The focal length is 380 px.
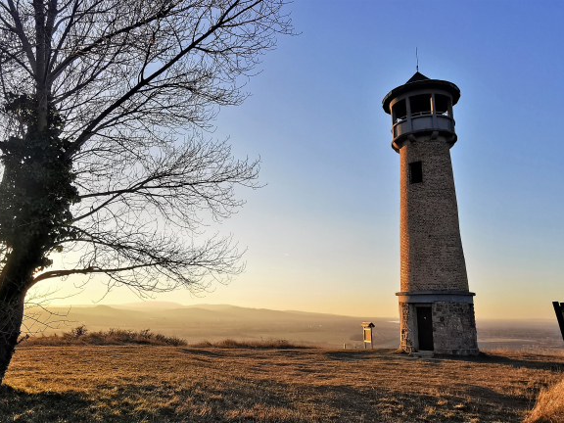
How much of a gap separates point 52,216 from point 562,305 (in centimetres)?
1009

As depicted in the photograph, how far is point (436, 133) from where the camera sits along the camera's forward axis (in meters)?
18.9

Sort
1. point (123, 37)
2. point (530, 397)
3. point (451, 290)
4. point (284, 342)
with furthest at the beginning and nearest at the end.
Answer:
point (284, 342) > point (451, 290) > point (530, 397) > point (123, 37)

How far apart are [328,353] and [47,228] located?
1320cm

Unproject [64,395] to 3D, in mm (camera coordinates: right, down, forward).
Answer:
(-3810, 3236, 6885)

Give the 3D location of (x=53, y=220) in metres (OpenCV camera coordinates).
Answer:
(-4.38, 0.18, 7.55)

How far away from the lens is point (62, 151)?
316 inches

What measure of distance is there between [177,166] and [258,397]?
537 centimetres

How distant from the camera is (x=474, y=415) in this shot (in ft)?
22.5

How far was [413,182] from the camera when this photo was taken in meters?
19.2

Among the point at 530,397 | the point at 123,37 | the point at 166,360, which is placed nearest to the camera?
the point at 123,37

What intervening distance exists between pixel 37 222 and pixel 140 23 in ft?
13.4

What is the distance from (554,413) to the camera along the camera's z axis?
6.50 metres

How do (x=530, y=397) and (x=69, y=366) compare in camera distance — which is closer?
(x=530, y=397)

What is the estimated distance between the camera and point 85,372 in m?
9.35

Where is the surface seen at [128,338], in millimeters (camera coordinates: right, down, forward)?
(-7926, 6627, 20186)

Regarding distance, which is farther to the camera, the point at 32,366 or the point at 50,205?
the point at 32,366

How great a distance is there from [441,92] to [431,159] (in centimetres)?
377

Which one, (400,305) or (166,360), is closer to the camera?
(166,360)

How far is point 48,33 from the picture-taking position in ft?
25.2

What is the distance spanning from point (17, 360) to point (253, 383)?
23.0 ft

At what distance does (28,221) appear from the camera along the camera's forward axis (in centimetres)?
730

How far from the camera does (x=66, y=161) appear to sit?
8.04 m
